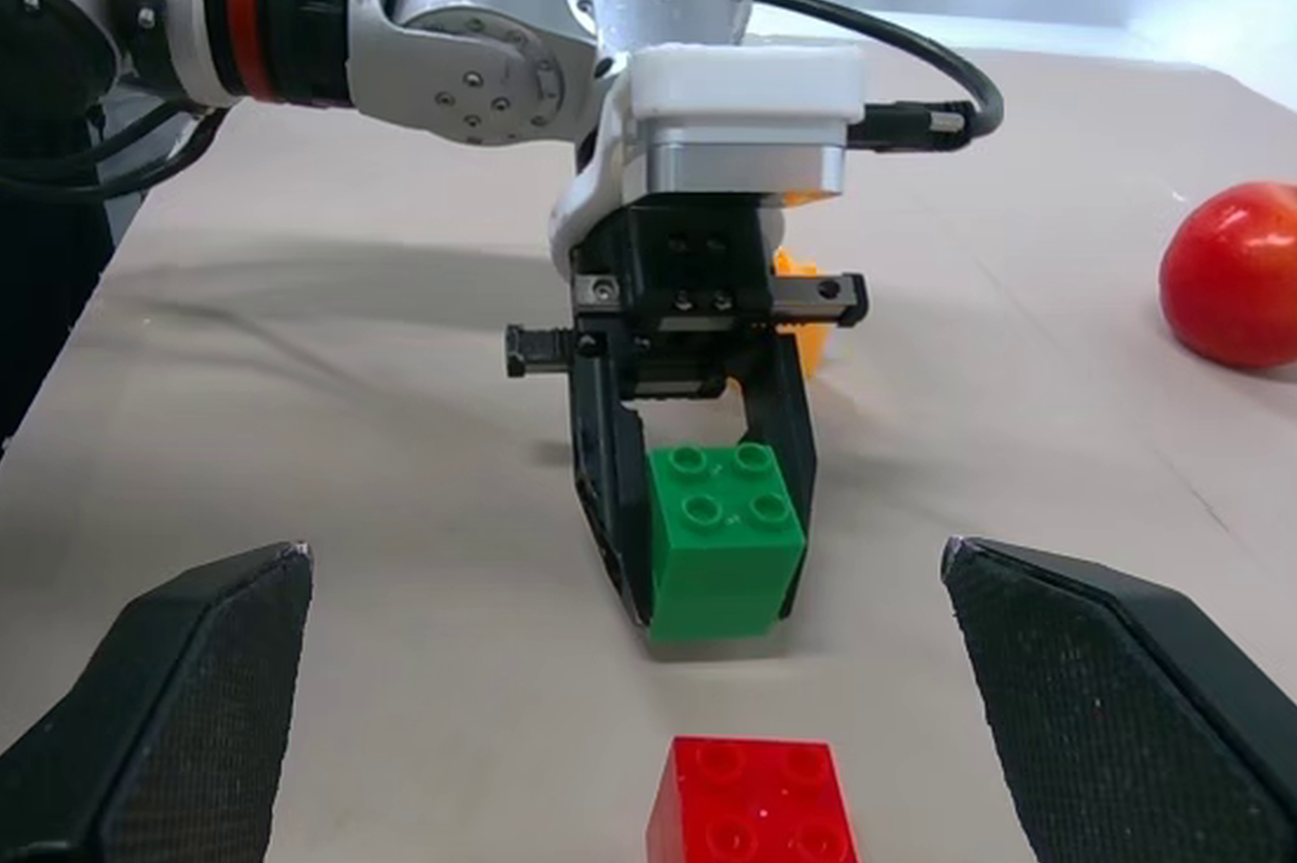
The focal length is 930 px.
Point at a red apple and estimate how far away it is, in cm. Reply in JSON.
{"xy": [1234, 261], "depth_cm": 35.5}
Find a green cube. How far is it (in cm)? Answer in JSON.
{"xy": [728, 535], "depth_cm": 20.8}
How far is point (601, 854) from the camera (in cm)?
19.2
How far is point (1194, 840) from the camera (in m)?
0.064
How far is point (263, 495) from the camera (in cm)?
26.5
